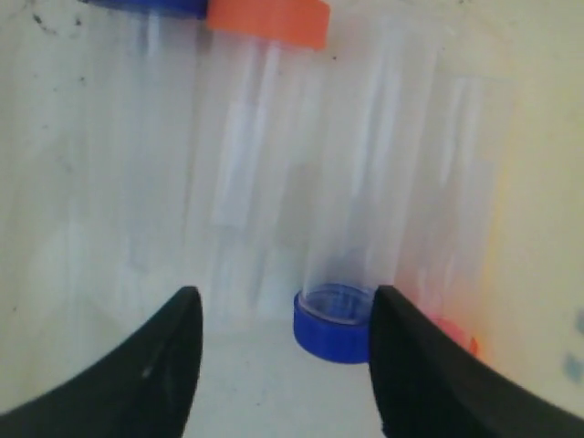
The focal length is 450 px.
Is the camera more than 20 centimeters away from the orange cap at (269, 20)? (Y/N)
N
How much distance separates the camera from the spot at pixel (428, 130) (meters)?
0.152 meters
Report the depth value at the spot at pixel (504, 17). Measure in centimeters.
13.8 centimeters
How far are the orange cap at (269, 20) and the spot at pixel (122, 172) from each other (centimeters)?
7.1 centimeters
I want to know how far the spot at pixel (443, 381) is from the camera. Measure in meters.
0.075 meters
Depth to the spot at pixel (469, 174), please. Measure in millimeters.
155 millimeters
